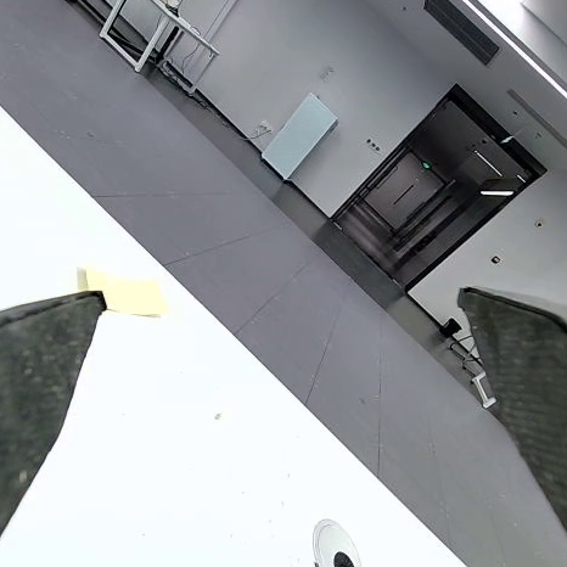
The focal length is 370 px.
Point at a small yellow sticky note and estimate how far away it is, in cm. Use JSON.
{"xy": [133, 297], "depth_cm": 38.2}
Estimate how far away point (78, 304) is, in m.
0.085
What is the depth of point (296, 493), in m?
0.348
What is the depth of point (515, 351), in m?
0.073
